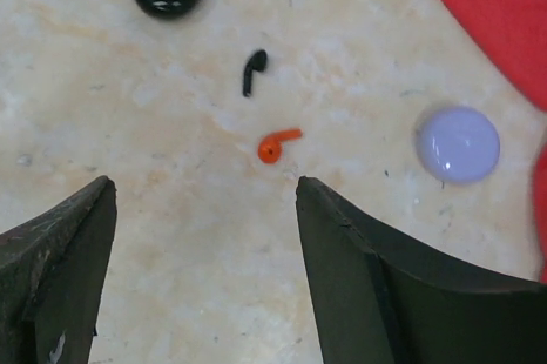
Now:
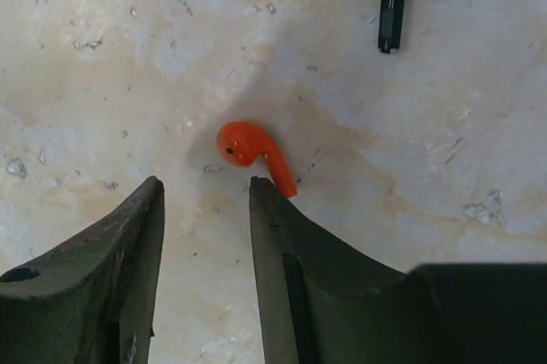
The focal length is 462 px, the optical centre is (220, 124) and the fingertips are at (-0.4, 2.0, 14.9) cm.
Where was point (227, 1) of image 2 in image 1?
[174, 72]
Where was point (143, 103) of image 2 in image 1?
[122, 119]
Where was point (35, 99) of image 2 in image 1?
[52, 116]
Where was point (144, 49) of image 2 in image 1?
[127, 91]
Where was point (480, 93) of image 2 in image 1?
[284, 116]
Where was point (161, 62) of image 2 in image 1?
[136, 98]
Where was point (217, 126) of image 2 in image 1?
[163, 131]
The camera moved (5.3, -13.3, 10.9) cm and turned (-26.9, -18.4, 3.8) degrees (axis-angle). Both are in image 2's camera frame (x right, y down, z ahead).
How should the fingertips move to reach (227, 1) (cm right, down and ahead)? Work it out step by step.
Match in image 1: (174, 72)
Lens distortion: small
Corrected for the turn = (174, 72) rotated by (26.9, 18.4, -3.8) degrees = (320, -187)
Parallax in y = -187 - 1 = -188 px
Pixels from centre = -187 - 124 = -311 px
Depth = (focal length · move down - pixels from centre · move ahead) / parallax = (462 · (-13.3) - (-311) · 10.9) / (-188) = (-6144.6 - (-3389.9)) / (-188) = -2754.7 / (-188) = 14.7 cm
Right of the camera = (x - centre x) · depth / focal length = (227 - 220) · 14.7 / 462 = 0.2 cm
Down from the camera = (y - centre y) · depth / focal length = (1 - 124) · 14.7 / 462 = -3.9 cm
From the fingertips = (right, down, depth) - fingertips = (0.2, -3.9, 14.7) - (-0.4, 2.0, 14.9) = (0.6, -5.9, -0.2) cm
Would the fingertips close on that exact spot? no
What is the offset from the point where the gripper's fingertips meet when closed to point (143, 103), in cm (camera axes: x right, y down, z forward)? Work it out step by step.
Match in image 1: (122, 119)
Lens distortion: small
Corrected for the turn = (122, 119) rotated by (26.9, 18.4, -3.8) degrees = (264, -114)
Parallax in y = -114 - 103 = -217 px
Pixels from centre = -114 - 124 = -238 px
Depth = (focal length · move down - pixels from centre · move ahead) / parallax = (462 · (-13.3) - (-238) · 10.9) / (-217) = (-6144.6 - (-2594.2)) / (-217) = -3550.4 / (-217) = 16.4 cm
Right of the camera = (x - centre x) · depth / focal length = (143 - 220) · 16.4 / 462 = -2.7 cm
Down from the camera = (y - centre y) · depth / focal length = (103 - 124) · 16.4 / 462 = -0.7 cm
From the fingertips = (right, down, depth) - fingertips = (-2.7, -0.7, 16.4) - (-0.4, 2.0, 14.9) = (-2.3, -2.7, 1.5) cm
Would the fingertips close on that exact spot? no
